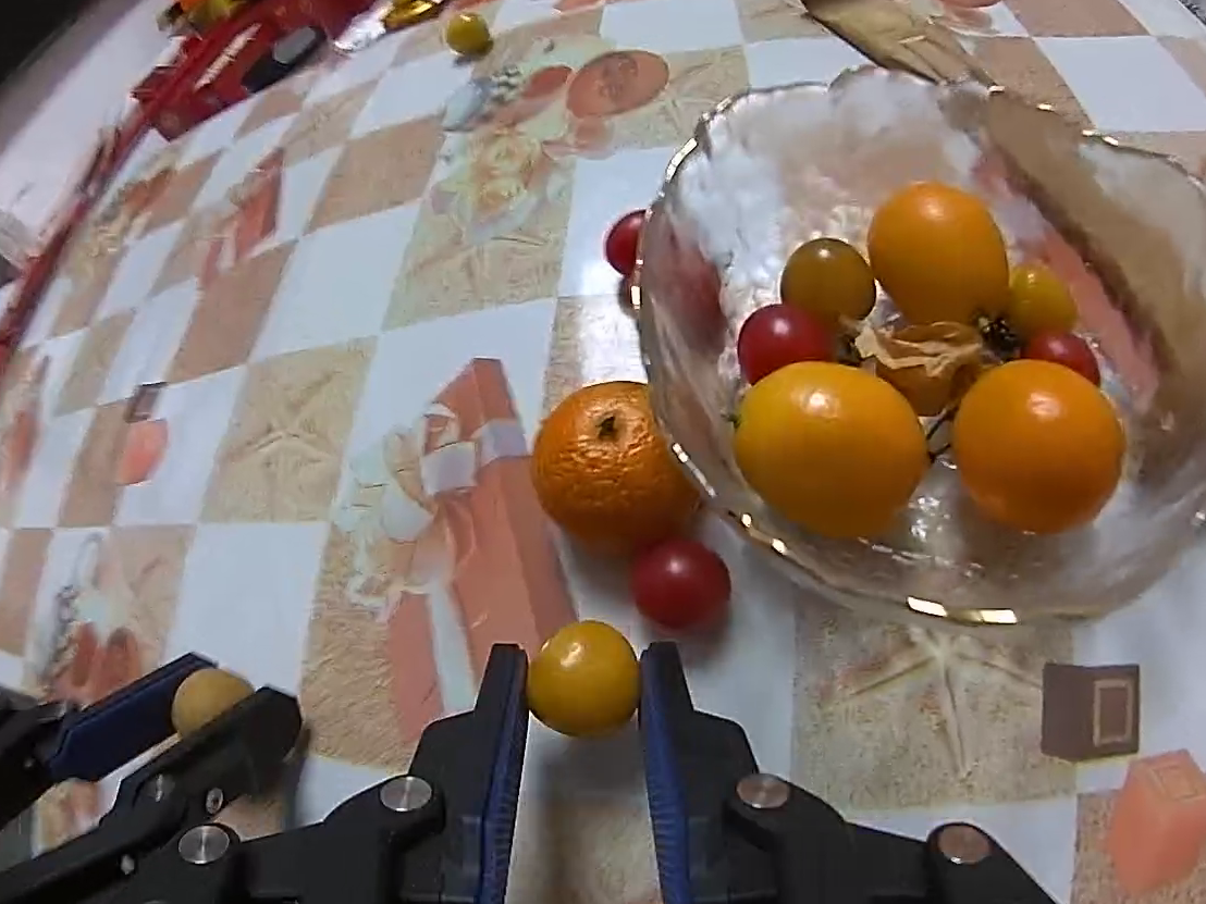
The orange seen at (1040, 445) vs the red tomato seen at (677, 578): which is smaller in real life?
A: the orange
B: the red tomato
B
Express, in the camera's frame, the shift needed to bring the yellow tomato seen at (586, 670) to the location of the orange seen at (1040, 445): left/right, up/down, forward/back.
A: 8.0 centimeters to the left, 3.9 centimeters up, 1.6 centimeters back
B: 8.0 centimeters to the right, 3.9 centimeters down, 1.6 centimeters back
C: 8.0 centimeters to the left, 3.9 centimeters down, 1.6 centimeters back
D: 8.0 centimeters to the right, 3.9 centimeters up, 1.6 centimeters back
D
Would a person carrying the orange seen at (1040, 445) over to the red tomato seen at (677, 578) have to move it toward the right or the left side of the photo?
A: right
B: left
B
